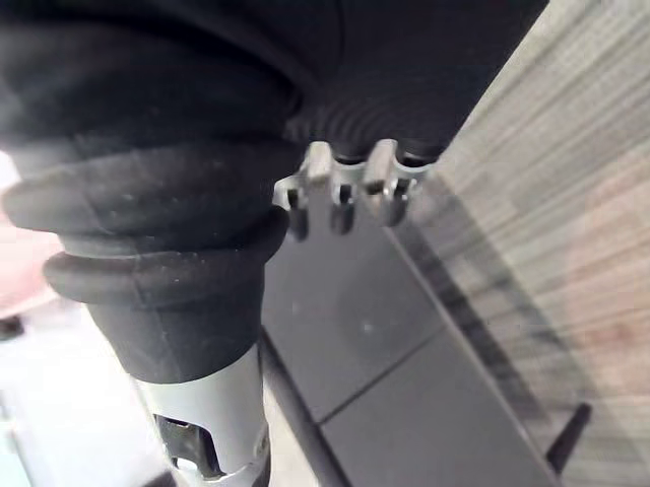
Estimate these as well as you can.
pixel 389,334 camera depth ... 509 mm
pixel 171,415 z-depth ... 68 mm
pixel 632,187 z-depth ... 493 mm
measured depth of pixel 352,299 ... 511 mm
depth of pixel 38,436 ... 642 mm
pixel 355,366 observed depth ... 463 mm
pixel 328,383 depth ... 438 mm
